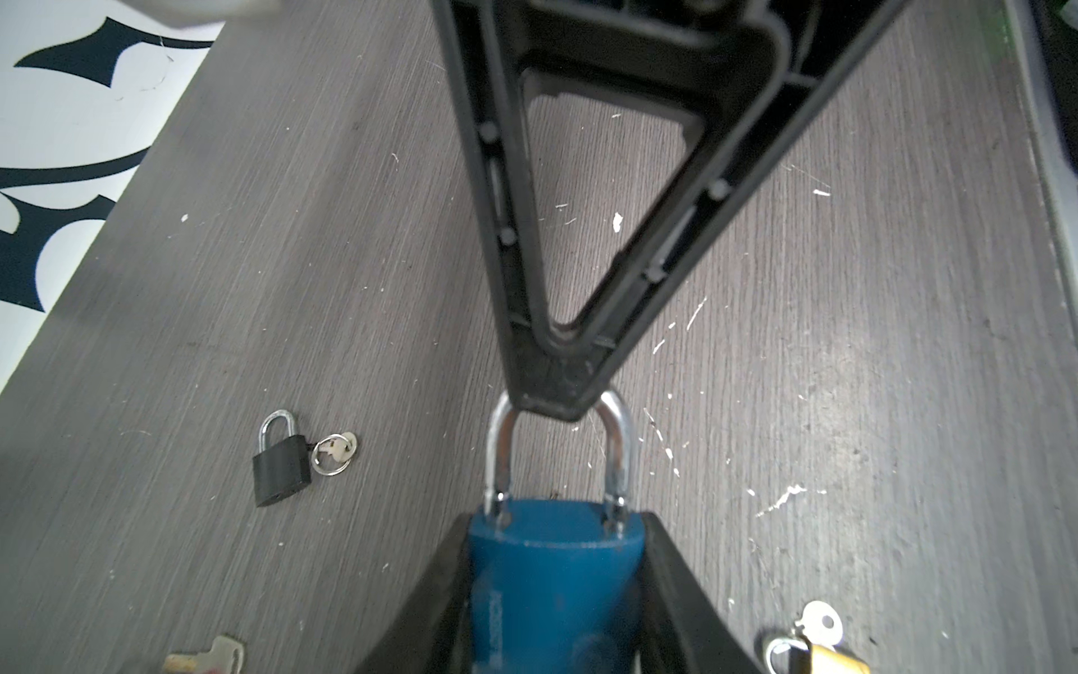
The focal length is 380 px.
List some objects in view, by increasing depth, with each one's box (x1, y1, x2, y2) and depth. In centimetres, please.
1. silver key: [794, 600, 843, 649], 15.6 cm
2. black padlock: [252, 409, 312, 507], 22.3 cm

